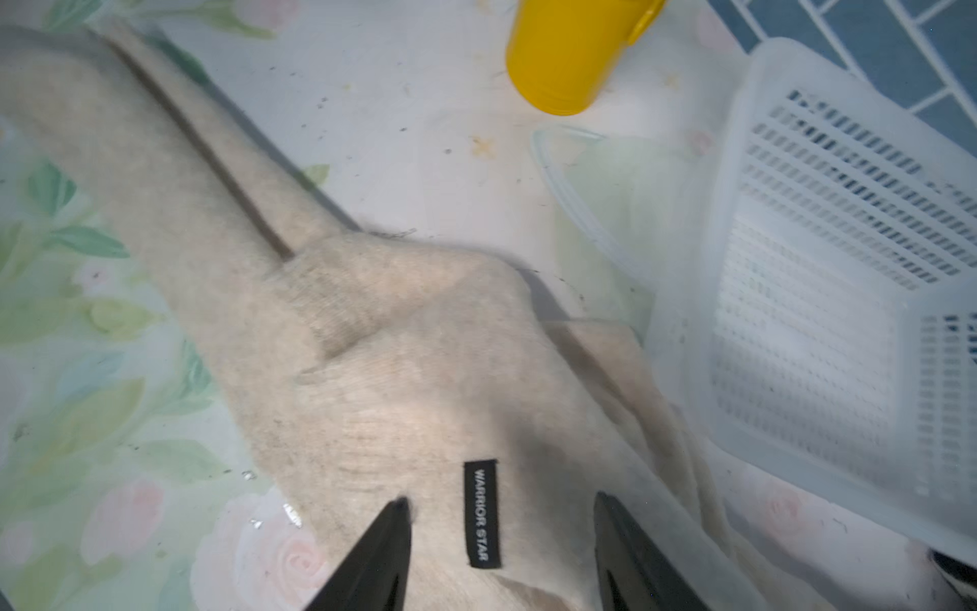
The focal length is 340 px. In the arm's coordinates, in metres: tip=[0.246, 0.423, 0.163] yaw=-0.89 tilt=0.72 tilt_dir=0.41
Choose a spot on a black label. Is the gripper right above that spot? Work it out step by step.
Black label: pixel (482, 512)
Going straight down, the gripper lands at: (460, 466)
Error right in the picture ≈ 0.010 m
Error up in the picture ≈ -0.017 m
Picture right, in the arm's axes = (cos(yaw), sin(yaw)) = (cos(-0.89), sin(-0.89)) = (0.629, -0.777)
Picture up, in the arm's axes = (-sin(yaw), cos(yaw)) = (0.777, 0.629)
Move = error right × picture right + error up × picture up = 0.010 × (0.629, -0.777) + (-0.017) × (0.777, 0.629) = (-0.007, -0.018) m
Goal = tip + move = (0.246, 0.423) + (-0.007, -0.018) = (0.239, 0.405) m
Length of the move = √((-0.007)² + (-0.018)²) = 0.019 m
Lined up (within 0.02 m)? 0.019 < 0.02, so yes
